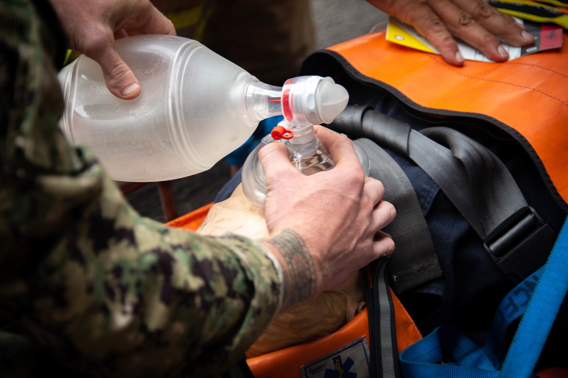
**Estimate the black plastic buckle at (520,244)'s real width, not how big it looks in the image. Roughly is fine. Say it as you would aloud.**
two inches

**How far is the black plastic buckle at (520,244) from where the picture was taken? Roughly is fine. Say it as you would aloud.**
twenty-three inches

